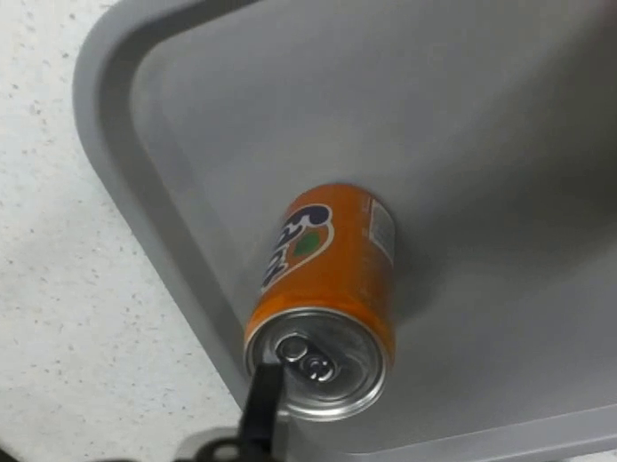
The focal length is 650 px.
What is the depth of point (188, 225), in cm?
32.7
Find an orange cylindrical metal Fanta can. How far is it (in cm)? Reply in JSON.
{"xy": [329, 289], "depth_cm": 22.8}
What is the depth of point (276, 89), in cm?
28.4
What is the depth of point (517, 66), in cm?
27.1
